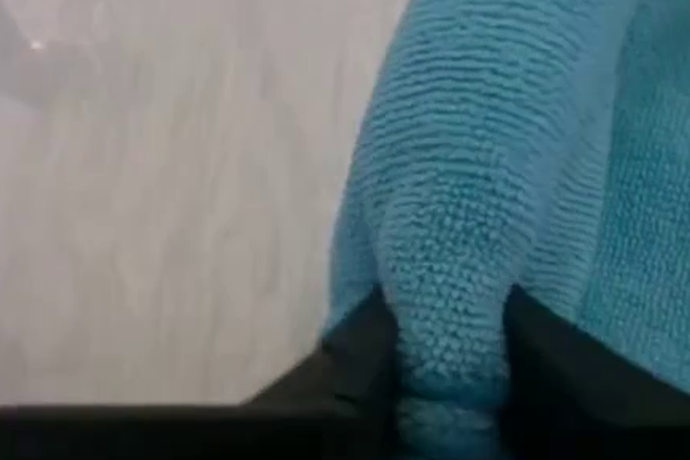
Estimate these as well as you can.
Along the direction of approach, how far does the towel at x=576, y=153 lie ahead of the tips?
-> 0.8 cm
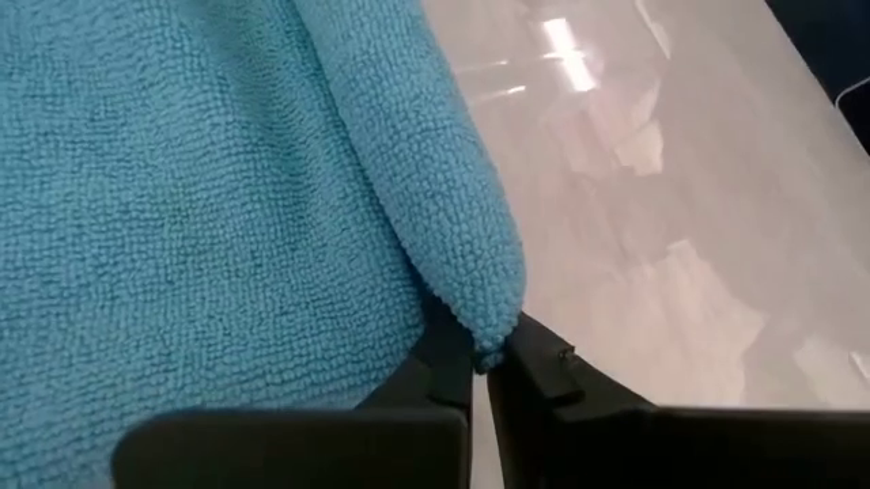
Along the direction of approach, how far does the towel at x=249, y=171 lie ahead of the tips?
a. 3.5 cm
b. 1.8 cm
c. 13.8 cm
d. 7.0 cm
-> b
